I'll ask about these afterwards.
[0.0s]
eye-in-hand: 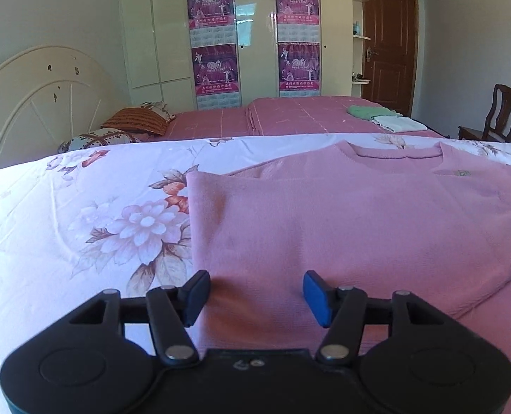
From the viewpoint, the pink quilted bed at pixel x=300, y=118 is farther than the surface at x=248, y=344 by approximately 46 in.
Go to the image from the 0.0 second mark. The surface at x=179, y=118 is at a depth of 64 in.
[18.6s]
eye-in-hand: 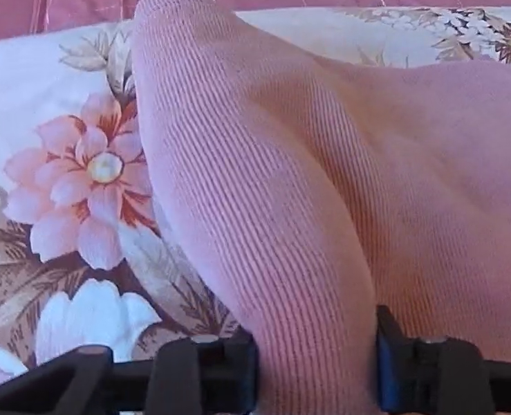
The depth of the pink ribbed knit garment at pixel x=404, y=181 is 7 in.
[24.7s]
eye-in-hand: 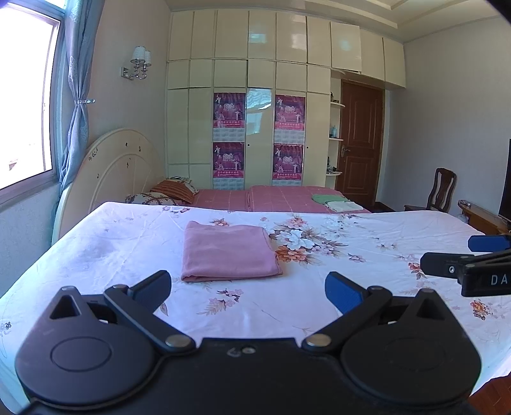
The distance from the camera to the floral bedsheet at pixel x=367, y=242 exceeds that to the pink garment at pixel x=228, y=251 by 4 in.
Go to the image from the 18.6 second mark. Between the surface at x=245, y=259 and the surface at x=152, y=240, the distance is 3 in.
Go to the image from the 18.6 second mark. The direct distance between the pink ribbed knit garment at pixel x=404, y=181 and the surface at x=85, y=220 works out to 5 in.
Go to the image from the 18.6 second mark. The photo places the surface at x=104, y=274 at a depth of 7 in.
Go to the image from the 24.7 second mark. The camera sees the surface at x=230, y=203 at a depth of 78 in.
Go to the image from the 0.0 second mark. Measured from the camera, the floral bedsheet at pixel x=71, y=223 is 8 in away.
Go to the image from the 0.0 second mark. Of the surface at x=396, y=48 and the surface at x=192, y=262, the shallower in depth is the surface at x=192, y=262.
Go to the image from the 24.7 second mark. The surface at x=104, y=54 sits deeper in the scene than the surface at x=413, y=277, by 23 in.
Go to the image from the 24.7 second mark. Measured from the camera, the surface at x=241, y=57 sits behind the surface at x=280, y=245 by 65 in.
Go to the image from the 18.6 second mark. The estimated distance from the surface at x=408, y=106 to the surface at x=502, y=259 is 3 in.
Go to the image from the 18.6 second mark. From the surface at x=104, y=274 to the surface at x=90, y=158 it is 2 in.
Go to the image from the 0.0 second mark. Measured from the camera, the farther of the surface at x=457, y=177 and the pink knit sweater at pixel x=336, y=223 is the surface at x=457, y=177.
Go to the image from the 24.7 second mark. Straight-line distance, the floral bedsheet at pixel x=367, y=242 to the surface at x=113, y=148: 61 in.
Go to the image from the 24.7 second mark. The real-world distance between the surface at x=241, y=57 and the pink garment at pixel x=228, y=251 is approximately 103 in.
